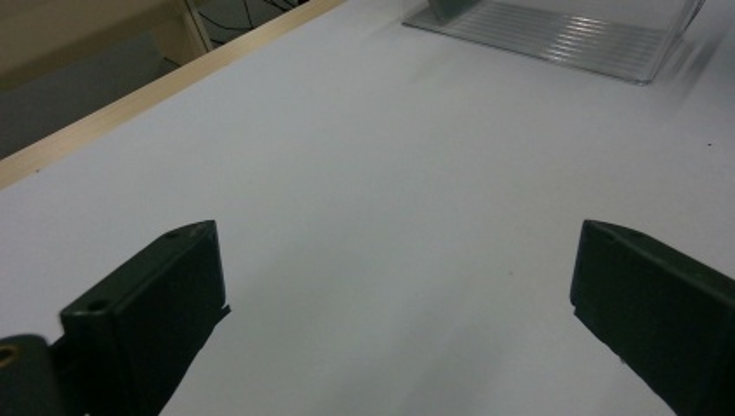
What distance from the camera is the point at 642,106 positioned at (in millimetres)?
293

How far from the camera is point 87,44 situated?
4.383 feet

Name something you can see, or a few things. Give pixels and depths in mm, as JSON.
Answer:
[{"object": "tray", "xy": [562, 33], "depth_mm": 371}]

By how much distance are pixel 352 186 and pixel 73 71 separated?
2345 mm

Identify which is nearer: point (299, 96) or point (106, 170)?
point (106, 170)

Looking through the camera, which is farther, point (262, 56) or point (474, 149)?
point (262, 56)

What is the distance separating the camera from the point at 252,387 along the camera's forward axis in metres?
0.18

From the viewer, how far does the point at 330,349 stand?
0.19 m

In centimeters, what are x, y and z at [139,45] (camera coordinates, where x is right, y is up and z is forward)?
(-123.7, 88.0, 202.1)

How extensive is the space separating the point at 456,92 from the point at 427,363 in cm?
23.6

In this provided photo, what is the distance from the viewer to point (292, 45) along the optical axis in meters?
0.42

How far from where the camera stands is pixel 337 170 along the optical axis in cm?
27.7

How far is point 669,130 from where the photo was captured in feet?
0.89

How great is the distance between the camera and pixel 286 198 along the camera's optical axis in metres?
0.26

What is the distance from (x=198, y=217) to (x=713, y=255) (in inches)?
12.19

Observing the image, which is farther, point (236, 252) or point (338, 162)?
point (338, 162)

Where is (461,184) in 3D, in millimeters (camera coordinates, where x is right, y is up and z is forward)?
(64, 16, 257)
